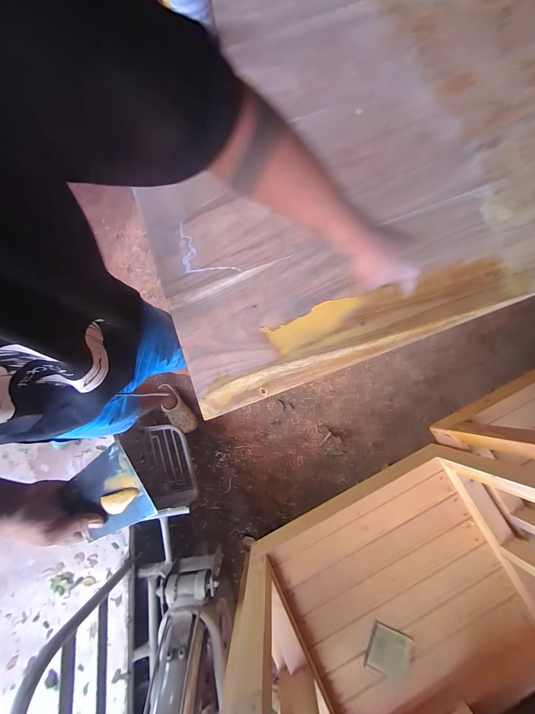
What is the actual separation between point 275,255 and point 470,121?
543mm

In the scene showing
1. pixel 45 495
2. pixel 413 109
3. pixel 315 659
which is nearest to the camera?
pixel 45 495

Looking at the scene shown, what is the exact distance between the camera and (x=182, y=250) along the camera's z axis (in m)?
0.47

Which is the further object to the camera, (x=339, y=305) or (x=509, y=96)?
(x=509, y=96)

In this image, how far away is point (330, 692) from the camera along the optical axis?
2.144 feet

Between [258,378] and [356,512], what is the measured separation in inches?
26.07

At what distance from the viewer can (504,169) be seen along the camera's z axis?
493 mm

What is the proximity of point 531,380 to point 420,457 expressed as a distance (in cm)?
47.5

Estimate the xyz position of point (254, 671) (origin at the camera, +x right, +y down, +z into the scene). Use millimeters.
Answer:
(-25, 577, 430)

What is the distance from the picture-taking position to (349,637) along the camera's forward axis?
2.296 feet

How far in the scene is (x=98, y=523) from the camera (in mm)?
321

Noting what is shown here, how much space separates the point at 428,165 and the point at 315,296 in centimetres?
40.5

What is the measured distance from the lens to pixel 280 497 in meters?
1.08

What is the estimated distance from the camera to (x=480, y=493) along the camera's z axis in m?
0.72

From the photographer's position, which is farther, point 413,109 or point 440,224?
point 413,109

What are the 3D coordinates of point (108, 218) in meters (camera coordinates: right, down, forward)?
(-0.968, -0.840, 1.426)

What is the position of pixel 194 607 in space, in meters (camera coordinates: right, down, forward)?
(-0.200, 0.683, 0.640)

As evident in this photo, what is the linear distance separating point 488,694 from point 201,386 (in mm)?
1106

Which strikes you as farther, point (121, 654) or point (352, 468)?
point (352, 468)

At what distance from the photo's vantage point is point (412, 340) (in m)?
0.42

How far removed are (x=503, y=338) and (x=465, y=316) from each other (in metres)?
1.10

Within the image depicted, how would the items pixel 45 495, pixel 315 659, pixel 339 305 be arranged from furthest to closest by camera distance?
pixel 315 659 > pixel 339 305 > pixel 45 495

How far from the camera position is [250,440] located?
1.12 meters
